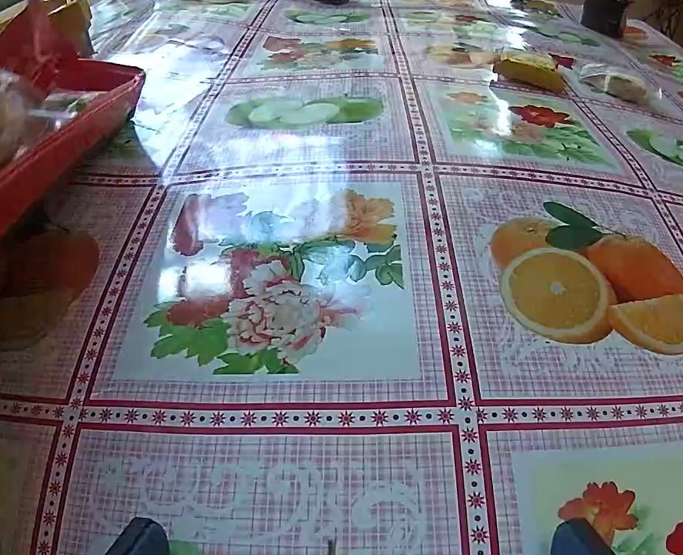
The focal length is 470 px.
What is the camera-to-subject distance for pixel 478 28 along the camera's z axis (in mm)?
403

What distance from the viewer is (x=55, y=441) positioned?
4.72 inches

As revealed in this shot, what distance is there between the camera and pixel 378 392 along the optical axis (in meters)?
0.130

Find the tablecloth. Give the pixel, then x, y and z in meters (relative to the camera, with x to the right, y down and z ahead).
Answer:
(441, 398), at (0.028, 0.033, 0.128)

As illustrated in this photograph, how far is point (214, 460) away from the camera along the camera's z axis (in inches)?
4.61

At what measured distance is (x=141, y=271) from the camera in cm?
16.9

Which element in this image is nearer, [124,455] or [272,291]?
[124,455]

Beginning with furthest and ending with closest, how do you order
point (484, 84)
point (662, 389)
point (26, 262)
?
point (484, 84)
point (26, 262)
point (662, 389)

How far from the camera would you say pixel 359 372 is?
0.136 metres

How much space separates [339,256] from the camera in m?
0.170

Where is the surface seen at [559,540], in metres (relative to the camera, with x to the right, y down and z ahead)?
(0.052, 0.059, 0.090)

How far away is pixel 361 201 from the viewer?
0.633 feet

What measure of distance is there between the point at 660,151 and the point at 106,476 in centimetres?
32.4

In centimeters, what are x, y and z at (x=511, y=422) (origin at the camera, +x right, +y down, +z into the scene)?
(4.8, 3.9, 12.1)

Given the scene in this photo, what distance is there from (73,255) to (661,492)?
0.227m

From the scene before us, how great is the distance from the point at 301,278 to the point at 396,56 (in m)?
0.239

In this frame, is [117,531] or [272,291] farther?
[272,291]

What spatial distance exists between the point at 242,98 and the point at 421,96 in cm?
10.5
